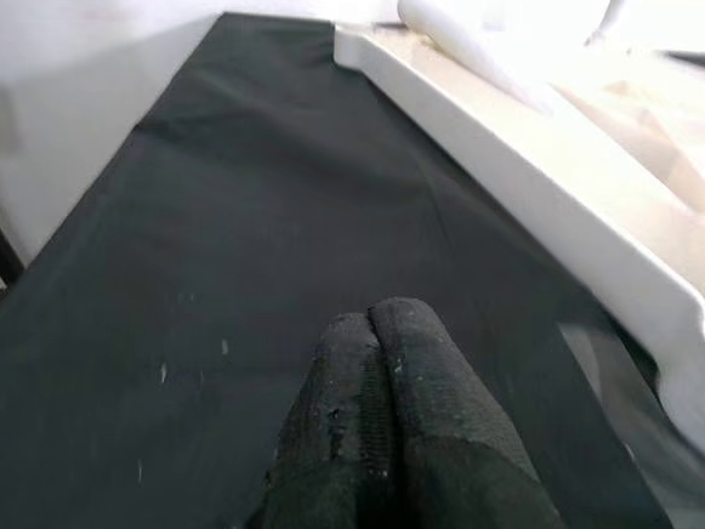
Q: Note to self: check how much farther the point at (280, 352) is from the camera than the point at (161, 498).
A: 5.3 cm
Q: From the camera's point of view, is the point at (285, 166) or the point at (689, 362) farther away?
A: the point at (285, 166)
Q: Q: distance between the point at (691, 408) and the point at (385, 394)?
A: 17.4 cm
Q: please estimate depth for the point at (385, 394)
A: 6.8 cm
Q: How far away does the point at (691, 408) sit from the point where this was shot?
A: 18.6 cm
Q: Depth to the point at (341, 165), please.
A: 33.5 cm
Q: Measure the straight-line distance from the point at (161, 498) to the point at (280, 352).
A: 7.1 cm
